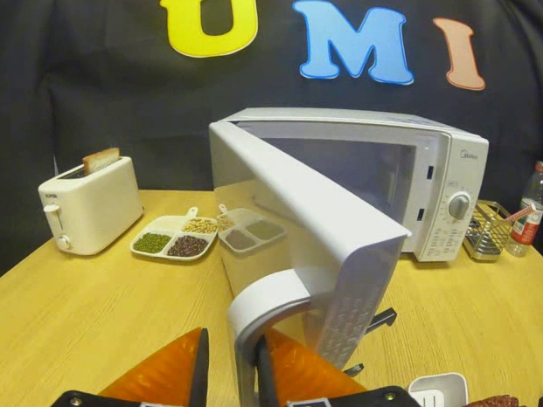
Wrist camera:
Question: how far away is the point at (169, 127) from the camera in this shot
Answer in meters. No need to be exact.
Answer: 0.80 m.

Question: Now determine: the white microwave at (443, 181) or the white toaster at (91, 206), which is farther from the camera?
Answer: The white toaster.

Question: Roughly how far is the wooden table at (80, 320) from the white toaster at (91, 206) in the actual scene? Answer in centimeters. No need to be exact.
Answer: 24 cm.

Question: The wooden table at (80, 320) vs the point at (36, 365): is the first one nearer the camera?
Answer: No.

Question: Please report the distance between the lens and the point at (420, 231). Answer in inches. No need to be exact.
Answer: 17 in.

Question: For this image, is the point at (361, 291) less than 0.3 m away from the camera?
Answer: Yes.

